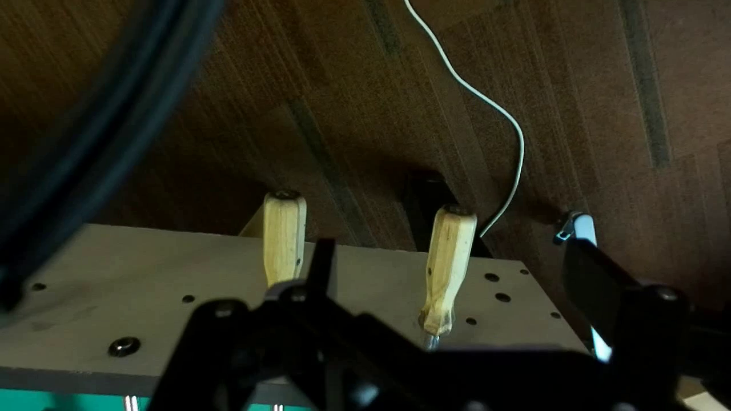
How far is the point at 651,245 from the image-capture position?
135.6 cm

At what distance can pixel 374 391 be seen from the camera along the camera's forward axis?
8.3cm

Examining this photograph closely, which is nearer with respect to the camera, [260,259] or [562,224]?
[260,259]

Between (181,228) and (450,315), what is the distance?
3.527ft

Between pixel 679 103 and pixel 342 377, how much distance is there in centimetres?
144.6

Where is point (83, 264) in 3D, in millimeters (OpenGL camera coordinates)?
(-358, -73, -526)

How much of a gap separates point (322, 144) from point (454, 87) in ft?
1.302

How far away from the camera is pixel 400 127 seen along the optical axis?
3.860 feet

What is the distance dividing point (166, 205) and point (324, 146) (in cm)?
49.7

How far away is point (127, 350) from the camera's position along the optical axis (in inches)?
15.80

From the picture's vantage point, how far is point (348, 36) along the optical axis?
3.564 feet

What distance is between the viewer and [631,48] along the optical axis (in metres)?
1.129

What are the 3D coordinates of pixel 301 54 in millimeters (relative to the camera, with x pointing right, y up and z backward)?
(-177, 397, -1096)

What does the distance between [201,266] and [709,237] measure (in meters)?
1.542

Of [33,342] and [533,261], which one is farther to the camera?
[533,261]

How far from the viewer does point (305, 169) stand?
1.205 m

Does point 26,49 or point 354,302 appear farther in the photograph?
point 26,49

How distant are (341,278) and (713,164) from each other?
1296 mm

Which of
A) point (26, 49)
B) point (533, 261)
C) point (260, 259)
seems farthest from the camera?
point (533, 261)

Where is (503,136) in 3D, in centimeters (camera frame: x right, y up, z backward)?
(38.7, 20.1, -120.1)

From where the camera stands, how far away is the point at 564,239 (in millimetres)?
1240

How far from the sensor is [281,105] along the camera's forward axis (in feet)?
3.735

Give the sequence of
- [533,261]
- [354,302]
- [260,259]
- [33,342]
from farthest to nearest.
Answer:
[533,261]
[260,259]
[354,302]
[33,342]
